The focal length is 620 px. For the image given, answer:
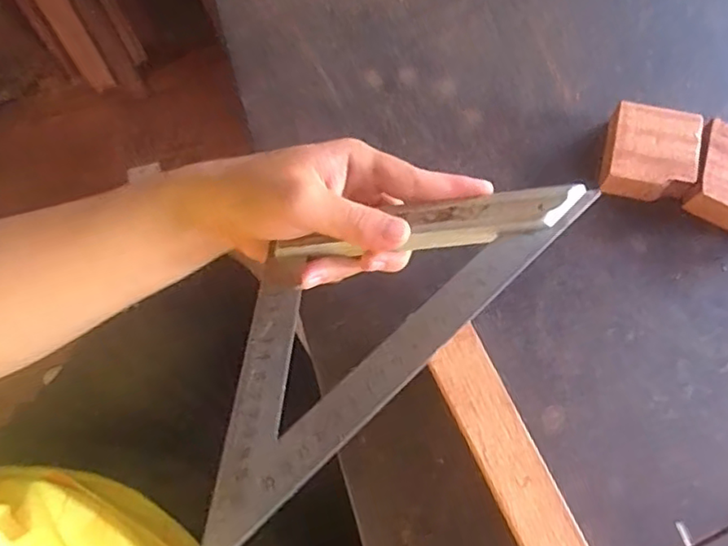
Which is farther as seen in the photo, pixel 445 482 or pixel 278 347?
pixel 445 482

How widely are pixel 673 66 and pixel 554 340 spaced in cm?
22.0

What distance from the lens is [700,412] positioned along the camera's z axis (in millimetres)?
355

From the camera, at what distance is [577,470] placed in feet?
1.18

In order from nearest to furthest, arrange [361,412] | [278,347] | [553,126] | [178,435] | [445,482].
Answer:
[361,412] → [278,347] → [445,482] → [553,126] → [178,435]

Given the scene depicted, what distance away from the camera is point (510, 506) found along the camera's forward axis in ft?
1.09

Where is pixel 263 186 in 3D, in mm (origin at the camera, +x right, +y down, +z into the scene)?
(-54, -48, 346)

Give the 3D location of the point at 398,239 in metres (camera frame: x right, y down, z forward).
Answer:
(0.020, -0.018, 0.338)

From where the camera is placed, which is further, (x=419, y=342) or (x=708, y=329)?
(x=708, y=329)

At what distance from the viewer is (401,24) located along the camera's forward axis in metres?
0.44

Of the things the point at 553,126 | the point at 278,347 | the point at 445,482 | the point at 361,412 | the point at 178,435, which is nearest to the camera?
the point at 361,412

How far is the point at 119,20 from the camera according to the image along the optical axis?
1.33 meters

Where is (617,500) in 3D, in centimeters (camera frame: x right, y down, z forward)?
(14.9, 13.4, 35.1)

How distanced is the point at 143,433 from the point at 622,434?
38.7 cm

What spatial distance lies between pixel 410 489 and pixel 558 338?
0.13 metres

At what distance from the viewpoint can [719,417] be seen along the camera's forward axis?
0.35 meters

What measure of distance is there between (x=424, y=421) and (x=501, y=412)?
5.0 centimetres

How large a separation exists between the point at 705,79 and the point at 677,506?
0.29 metres

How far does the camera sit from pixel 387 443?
37.1 centimetres

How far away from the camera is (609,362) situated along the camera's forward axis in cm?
37.1

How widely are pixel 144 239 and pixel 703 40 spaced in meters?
0.41

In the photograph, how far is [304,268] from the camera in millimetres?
354
